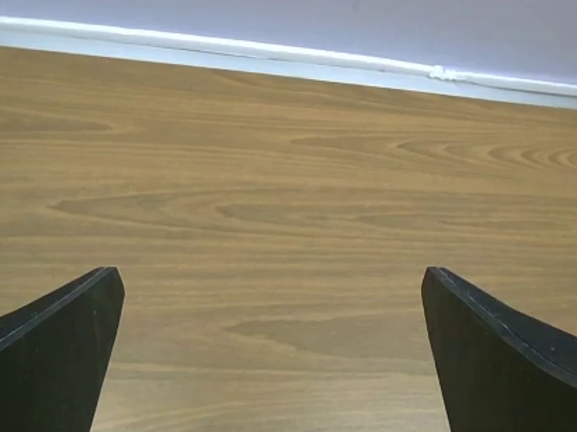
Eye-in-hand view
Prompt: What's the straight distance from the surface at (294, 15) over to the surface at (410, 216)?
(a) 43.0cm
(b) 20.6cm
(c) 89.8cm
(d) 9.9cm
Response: b

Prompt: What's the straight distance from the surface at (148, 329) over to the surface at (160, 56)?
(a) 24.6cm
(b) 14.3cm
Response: a

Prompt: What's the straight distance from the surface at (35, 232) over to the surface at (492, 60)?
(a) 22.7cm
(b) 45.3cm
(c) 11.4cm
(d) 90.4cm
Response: b

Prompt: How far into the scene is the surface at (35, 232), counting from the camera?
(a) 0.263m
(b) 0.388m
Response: b

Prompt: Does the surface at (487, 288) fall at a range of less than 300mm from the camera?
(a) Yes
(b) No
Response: b

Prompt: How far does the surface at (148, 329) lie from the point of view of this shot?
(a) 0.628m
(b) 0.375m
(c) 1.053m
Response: b

